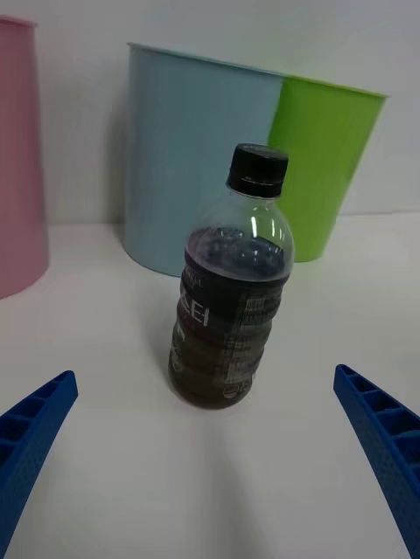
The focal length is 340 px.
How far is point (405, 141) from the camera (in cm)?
63.6
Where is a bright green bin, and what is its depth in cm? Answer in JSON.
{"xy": [323, 136], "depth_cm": 38.6}
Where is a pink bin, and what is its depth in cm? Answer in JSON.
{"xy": [24, 253], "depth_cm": 32.3}
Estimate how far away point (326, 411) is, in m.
0.271
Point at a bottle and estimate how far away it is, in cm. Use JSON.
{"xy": [236, 266], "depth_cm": 19.2}
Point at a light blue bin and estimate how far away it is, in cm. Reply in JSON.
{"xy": [184, 128], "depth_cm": 31.2}
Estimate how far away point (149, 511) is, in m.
0.190
